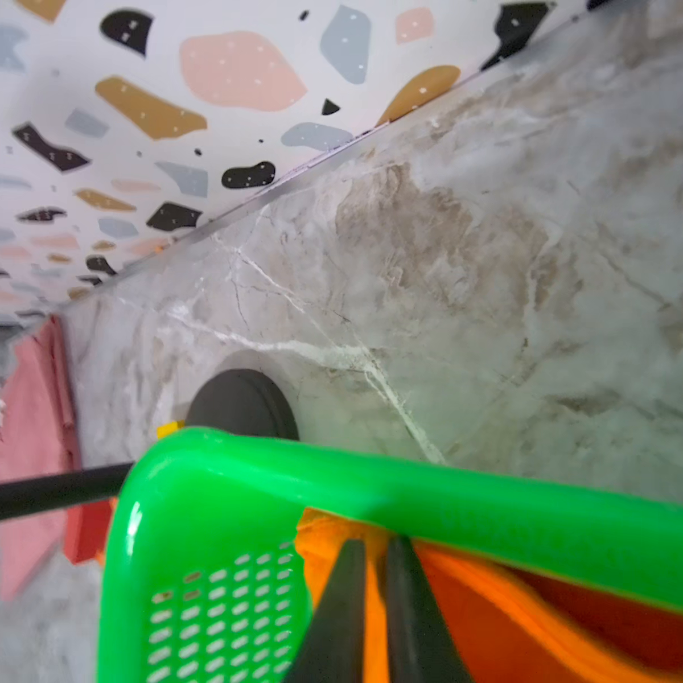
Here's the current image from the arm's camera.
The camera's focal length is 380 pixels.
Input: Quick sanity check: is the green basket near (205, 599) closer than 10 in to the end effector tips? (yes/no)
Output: yes
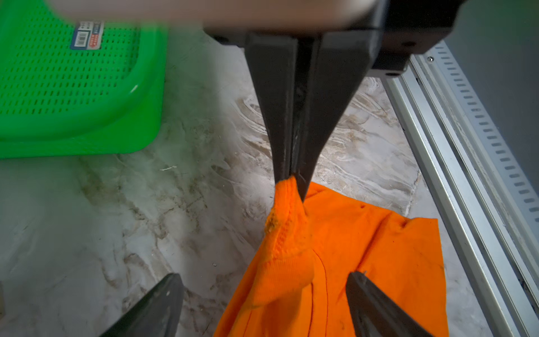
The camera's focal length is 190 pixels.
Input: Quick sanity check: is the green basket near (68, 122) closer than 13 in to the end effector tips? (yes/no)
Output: yes
